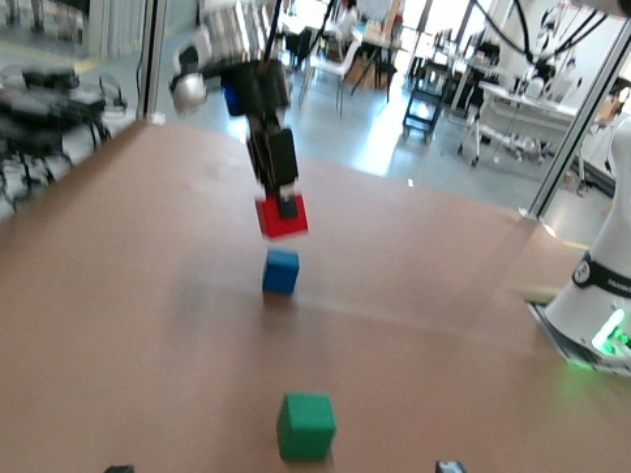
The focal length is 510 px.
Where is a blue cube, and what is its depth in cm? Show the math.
Location: (279, 270)
Opposite edges: (276, 293), (285, 249)
Size in pixels = √((285 − 276)² + (293 − 249)²) = 45 px
True size ≈ 7.2 cm
Distance from the camera = focal length × true size ÷ size in pixels = 510 × 7.2 ÷ 45 = 81.6 cm
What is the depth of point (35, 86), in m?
1.249
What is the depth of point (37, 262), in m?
0.726
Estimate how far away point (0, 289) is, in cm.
65.5
